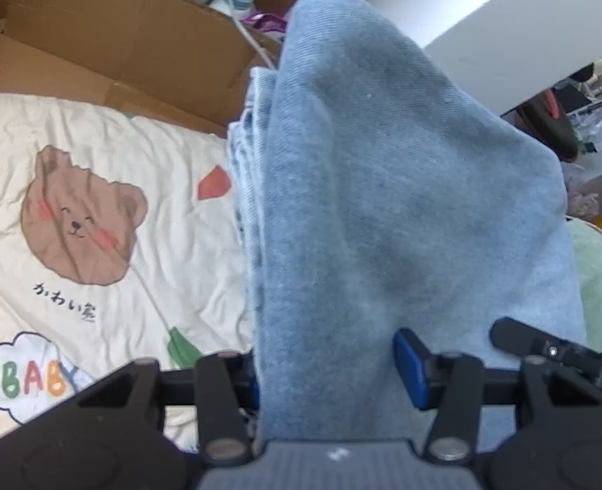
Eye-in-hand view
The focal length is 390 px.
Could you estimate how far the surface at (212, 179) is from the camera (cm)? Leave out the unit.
66.5
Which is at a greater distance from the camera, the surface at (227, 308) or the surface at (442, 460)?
surface at (227, 308)
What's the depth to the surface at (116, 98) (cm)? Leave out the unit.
62.2
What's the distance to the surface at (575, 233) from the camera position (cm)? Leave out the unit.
58.8
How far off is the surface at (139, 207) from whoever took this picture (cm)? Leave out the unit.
57.2
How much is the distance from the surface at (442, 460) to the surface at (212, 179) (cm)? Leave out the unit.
65.3
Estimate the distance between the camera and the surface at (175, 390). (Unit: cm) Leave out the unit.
9.4
